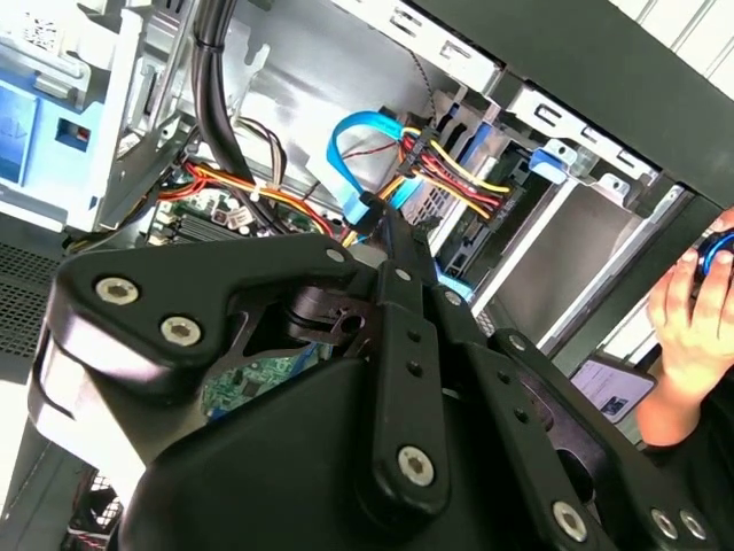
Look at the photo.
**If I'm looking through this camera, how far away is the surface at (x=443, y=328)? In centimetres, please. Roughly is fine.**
11

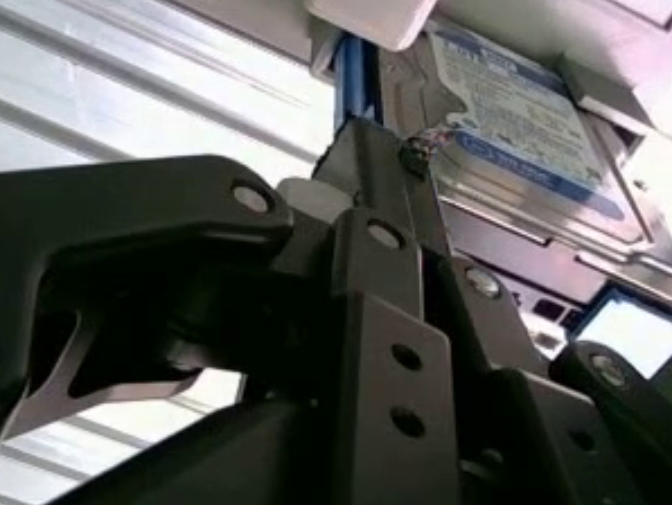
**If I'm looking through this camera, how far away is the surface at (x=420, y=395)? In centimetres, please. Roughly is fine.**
9

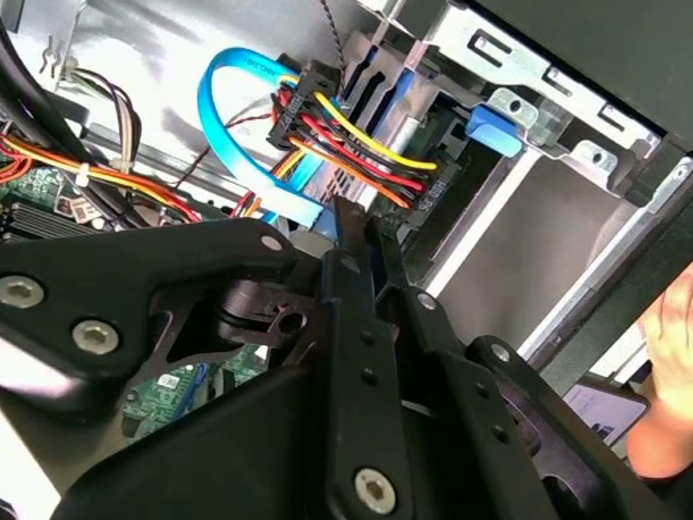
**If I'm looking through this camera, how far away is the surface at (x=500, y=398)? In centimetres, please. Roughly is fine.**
9

